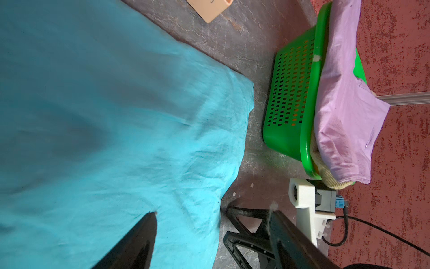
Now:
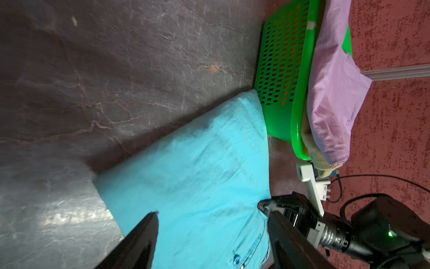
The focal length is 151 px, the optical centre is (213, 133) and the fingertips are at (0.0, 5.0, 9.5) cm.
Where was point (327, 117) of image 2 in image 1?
[336, 138]
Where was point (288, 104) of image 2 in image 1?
[297, 125]
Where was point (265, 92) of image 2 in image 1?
[276, 113]
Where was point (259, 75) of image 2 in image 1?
[271, 98]
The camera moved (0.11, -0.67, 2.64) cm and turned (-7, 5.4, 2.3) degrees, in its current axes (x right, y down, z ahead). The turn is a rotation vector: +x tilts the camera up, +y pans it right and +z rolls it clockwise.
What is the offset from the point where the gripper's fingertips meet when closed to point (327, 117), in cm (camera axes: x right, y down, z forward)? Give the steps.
In image 1: (336, 138)
Lens distortion: small
With the camera's turn undone = (336, 138) rotated by (7, -5.4, -2.3) degrees = (314, 115)
Shift in x = 314 - 327 = -13 px
Pixels from centre = 314 - 213 = 101 px
Depth = (focal length × move right - pixels from centre × move ahead) / shift = (151 × 0.11 - 101 × 2.64) / (-13) = (16.61 - 266.64) / (-13) = -250.03 / (-13) = 19.2 cm
Right of the camera ≈ 14.6 cm
Down from the camera ≈ -1.9 cm
Offset = (right, down, depth) - fingertips = (14.6, -1.9, 19.2) - (0.0, 5.0, 9.5) = (14.6, -6.9, 9.7) cm
Between the fingers? no
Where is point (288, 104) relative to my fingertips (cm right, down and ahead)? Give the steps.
In image 1: (297, 125)
Lens distortion: small
With the camera's turn undone = (297, 125) rotated by (7, -5.4, -2.3) degrees = (280, 104)
Shift in x = 280 - 288 = -8 px, too small to triangulate
Depth ≈ 20.0 cm
Right of the camera ≈ 9.9 cm
Down from the camera ≈ -3.6 cm
Offset = (right, down, depth) - fingertips = (9.9, -3.6, 20.0) - (0.0, 5.0, 9.5) = (9.9, -8.6, 10.5) cm
Between the fingers? no
